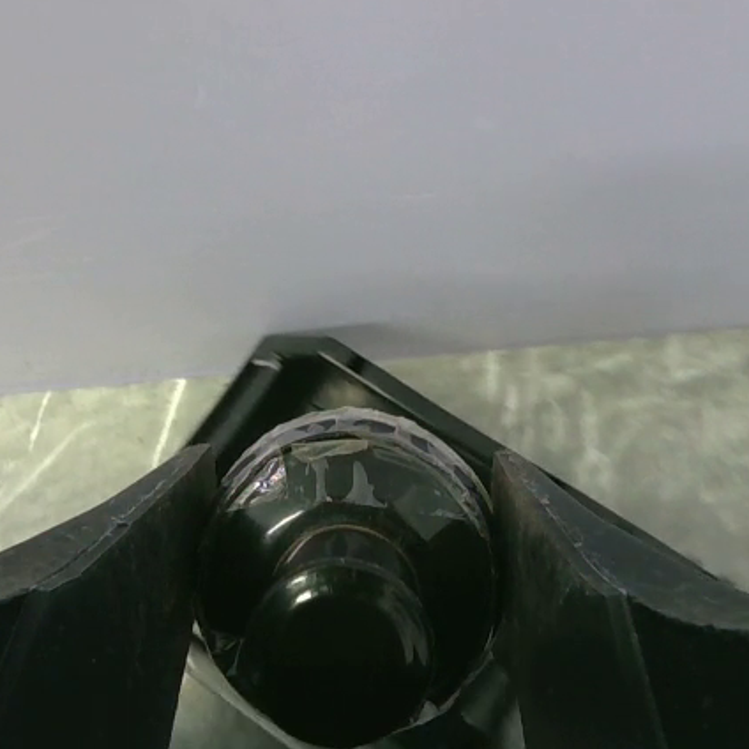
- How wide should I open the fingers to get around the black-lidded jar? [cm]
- About 5.3 cm.
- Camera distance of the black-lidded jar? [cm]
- About 9.7 cm.
